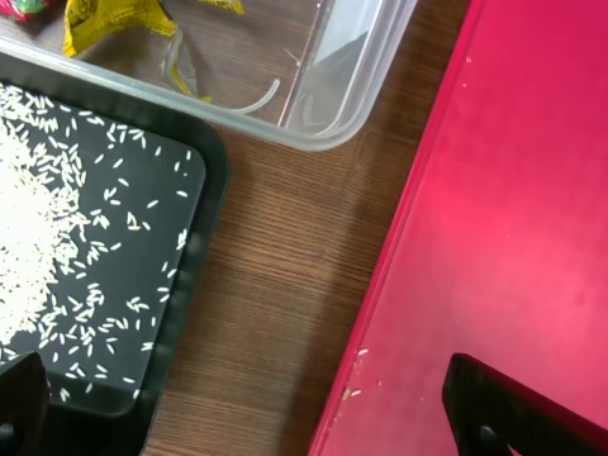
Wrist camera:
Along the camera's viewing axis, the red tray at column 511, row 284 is 262 mm out.
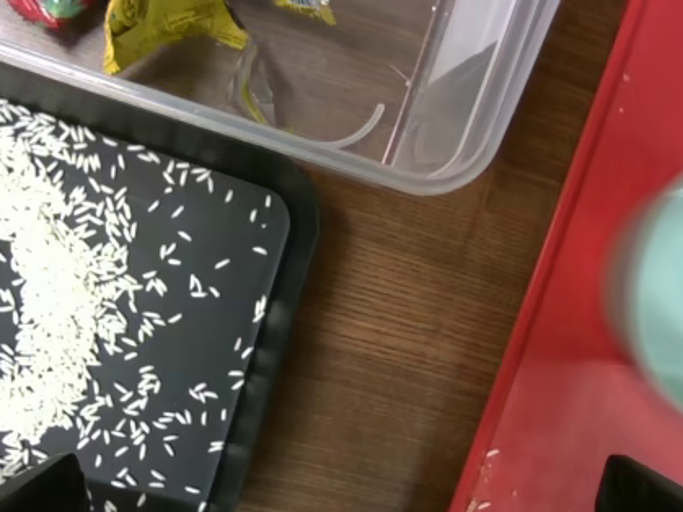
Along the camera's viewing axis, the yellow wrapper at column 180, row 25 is 192 mm out.
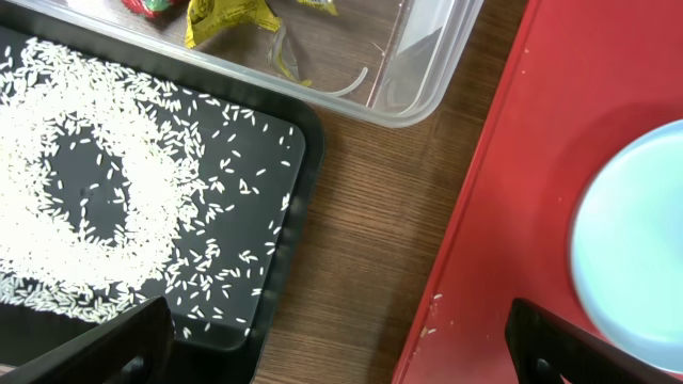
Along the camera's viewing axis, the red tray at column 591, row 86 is 250 mm out.
